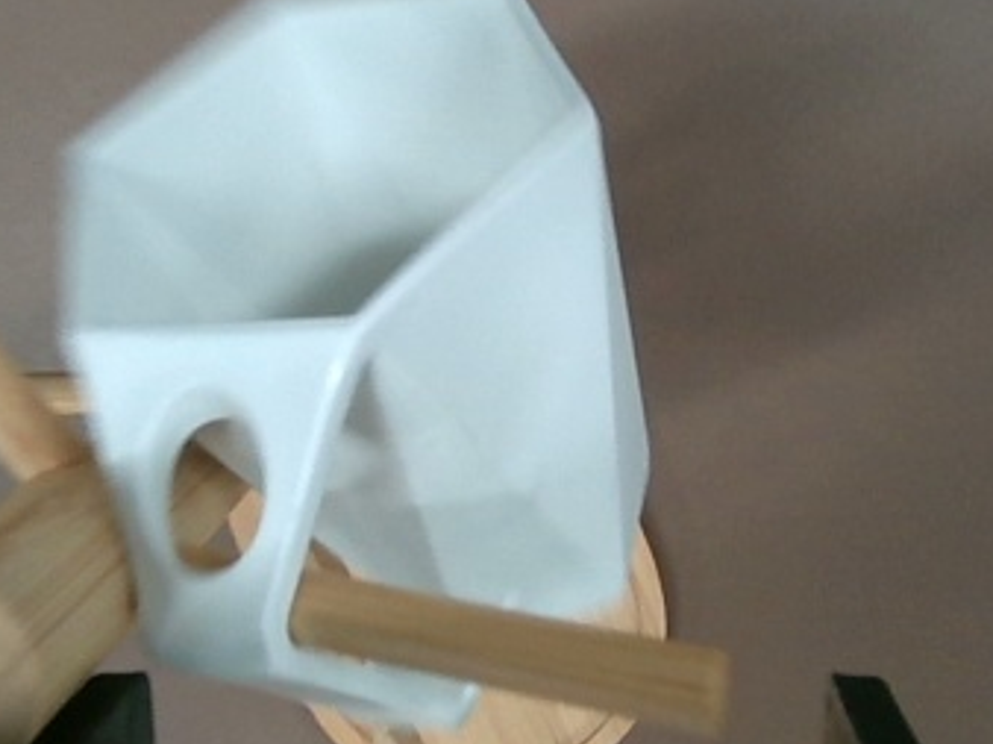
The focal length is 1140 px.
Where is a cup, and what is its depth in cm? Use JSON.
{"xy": [345, 272], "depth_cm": 18.5}
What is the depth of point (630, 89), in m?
0.397
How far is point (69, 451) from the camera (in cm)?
15.7
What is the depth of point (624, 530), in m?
0.188
